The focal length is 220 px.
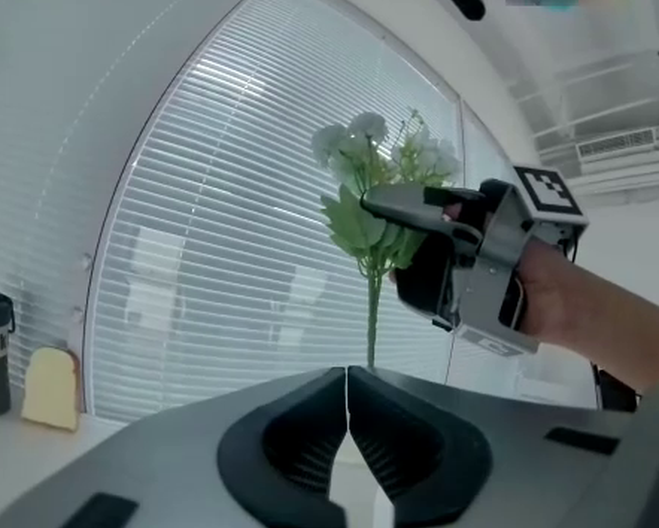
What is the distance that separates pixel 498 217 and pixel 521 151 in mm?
2384

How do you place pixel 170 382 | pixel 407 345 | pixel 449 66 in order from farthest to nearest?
pixel 449 66
pixel 407 345
pixel 170 382

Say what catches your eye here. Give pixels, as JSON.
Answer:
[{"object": "flowers", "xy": [386, 170]}]

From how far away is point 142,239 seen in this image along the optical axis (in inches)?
14.66

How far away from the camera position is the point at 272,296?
0.49 metres

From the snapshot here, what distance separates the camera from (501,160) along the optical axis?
1.22m

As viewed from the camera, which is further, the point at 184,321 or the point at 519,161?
the point at 519,161

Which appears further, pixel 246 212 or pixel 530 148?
pixel 530 148

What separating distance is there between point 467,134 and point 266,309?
1.28 metres

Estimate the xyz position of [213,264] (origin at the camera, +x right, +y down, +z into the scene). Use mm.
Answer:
(-237, 1, 439)

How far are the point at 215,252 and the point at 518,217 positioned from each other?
1.593 feet

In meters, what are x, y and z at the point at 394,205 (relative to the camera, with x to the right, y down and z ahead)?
(0.054, -0.050, 0.180)

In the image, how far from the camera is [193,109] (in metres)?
0.42

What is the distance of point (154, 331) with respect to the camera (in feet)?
1.22

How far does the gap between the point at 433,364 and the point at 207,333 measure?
2.486 feet

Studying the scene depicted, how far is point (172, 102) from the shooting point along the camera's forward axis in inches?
15.40

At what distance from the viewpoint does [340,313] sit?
0.57 meters

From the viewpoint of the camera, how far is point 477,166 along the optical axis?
100.2cm
